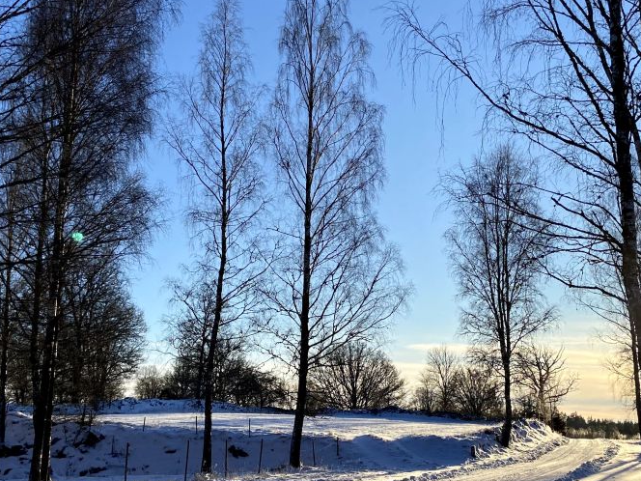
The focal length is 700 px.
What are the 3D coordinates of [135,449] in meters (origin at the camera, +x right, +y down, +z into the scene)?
(-7.35, 8.41, 28.20)

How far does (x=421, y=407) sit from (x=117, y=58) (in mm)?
59565

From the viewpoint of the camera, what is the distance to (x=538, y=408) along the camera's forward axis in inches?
1762

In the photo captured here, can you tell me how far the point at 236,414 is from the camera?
37.3 m

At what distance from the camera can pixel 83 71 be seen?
17.4 metres

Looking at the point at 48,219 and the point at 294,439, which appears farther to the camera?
the point at 294,439

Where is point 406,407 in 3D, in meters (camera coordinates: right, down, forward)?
(8.65, 16.65, 68.27)

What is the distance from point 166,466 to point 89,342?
8269mm

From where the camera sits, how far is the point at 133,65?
52.0 ft

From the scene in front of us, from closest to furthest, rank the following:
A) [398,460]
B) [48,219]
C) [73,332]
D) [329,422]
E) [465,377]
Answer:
1. [48,219]
2. [73,332]
3. [398,460]
4. [329,422]
5. [465,377]

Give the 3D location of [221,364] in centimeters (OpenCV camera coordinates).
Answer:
(-347, 444, 2497)

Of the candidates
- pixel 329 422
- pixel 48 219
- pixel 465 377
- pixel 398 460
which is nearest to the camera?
pixel 48 219

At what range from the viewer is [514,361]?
107ft

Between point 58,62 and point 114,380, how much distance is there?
25.0 metres

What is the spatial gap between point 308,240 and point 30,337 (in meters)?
8.24

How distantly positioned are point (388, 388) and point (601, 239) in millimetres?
62285

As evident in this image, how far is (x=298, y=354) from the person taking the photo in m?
21.6

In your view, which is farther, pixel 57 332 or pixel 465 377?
pixel 465 377

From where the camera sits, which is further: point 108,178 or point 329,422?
point 329,422

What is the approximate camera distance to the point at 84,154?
16968 mm

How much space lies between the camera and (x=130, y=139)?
51.6ft

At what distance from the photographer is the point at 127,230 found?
53.4 feet

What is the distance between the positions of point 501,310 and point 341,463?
1039 centimetres
